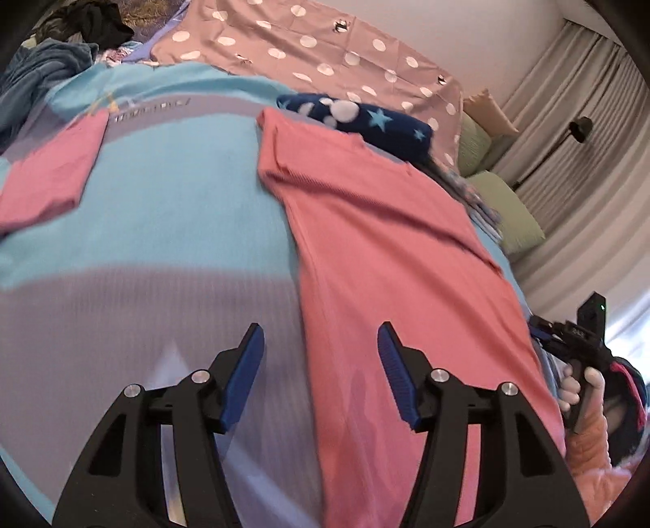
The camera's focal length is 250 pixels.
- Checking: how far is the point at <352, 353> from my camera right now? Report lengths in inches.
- 5.2 inches
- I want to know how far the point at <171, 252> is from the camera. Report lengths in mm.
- 133 millimeters
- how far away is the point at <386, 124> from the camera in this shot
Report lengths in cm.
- 46.3 centimeters
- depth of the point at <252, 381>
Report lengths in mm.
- 92 millimeters
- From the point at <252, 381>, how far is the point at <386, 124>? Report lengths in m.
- 0.535 meters
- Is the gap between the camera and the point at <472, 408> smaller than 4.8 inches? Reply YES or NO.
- YES
